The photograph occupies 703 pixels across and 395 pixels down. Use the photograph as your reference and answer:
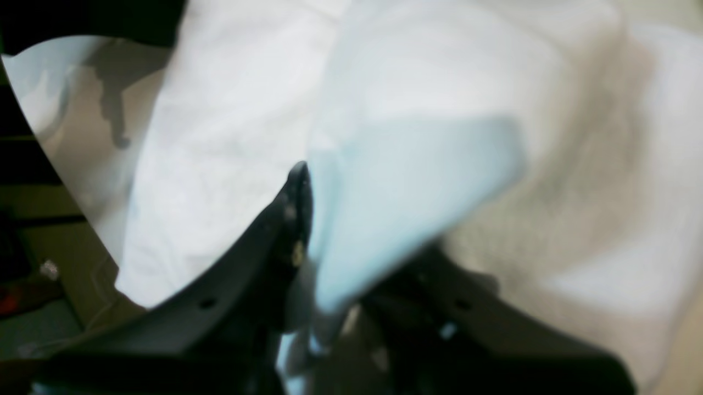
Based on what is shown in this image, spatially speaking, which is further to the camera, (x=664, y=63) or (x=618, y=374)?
(x=664, y=63)

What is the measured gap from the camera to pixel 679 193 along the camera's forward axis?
9.8 centimetres

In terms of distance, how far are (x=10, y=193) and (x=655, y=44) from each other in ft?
7.54

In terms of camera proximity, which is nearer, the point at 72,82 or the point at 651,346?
the point at 651,346

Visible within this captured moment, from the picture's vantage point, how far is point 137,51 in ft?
0.65

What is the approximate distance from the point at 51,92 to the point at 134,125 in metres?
0.09

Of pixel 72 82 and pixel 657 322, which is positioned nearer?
pixel 657 322

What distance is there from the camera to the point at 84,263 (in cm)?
134.5

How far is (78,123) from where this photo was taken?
220 mm

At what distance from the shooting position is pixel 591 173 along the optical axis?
106 millimetres

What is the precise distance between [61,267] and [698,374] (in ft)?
6.53

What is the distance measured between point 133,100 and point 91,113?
0.04m

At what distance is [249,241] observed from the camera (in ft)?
0.26

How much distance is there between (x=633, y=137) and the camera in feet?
0.33

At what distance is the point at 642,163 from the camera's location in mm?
100

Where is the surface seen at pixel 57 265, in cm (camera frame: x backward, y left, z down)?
(-140.6, 139.4, 31.9)

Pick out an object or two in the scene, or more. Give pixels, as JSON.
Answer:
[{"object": "t-shirt", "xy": [396, 181]}]

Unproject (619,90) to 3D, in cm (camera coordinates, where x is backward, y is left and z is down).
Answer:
(-10.2, -9.2, -3.7)
